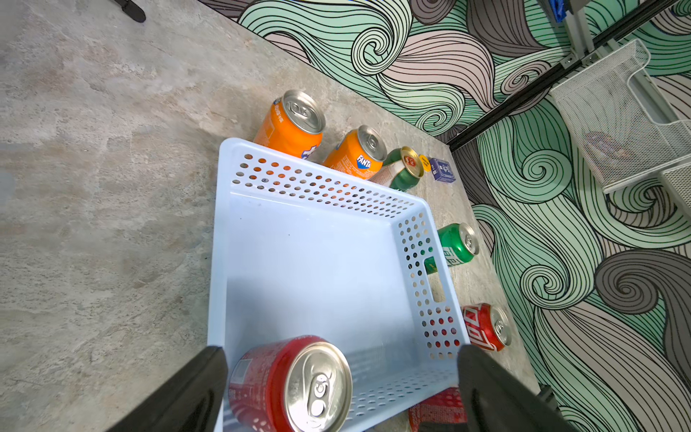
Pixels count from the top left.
deeper of the orange can seen at column 291, row 131 and the red cola can seen at column 486, row 318:
The red cola can.
camera range to the basket seen at column 325, row 242:
14.0 inches.
the orange can seen at column 291, row 131 est. width:
2.4 inches.
the green can seen at column 459, row 239 depth:
15.3 inches.
